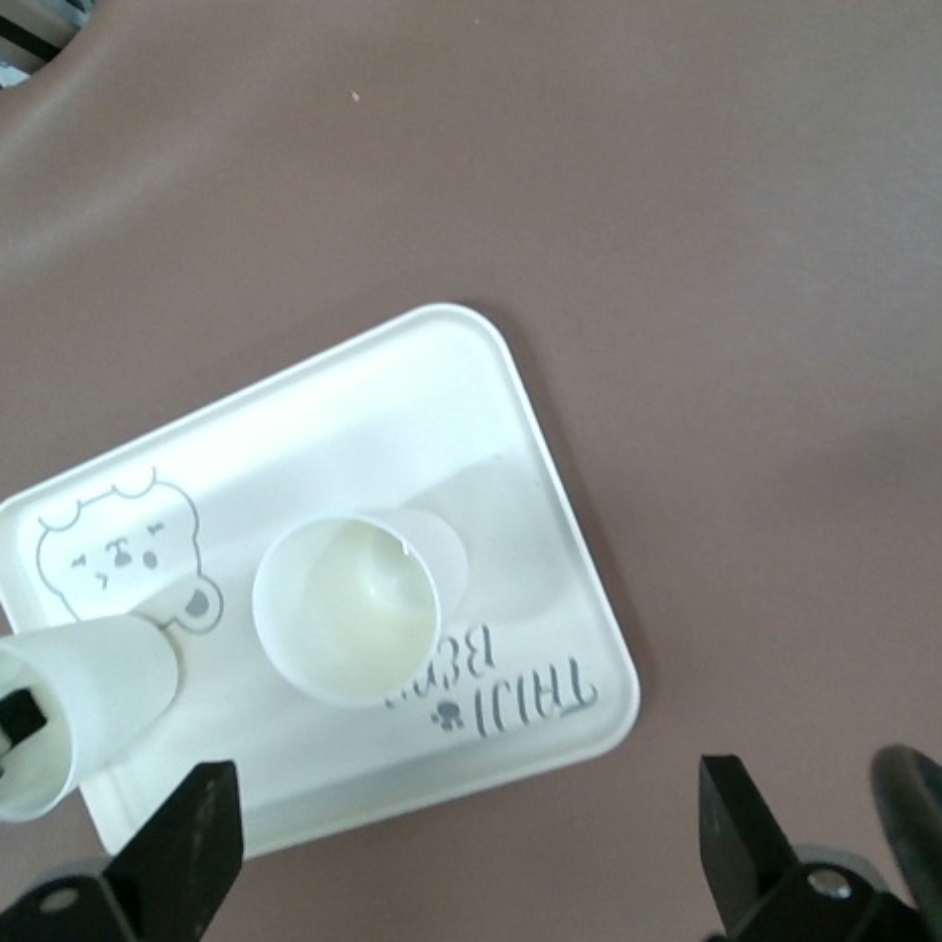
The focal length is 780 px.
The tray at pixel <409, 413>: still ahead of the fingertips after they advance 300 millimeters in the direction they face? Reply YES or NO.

NO

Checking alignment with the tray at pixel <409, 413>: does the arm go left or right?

left

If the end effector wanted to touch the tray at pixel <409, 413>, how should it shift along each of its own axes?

39 millimeters left, 70 millimeters up, 213 millimeters forward

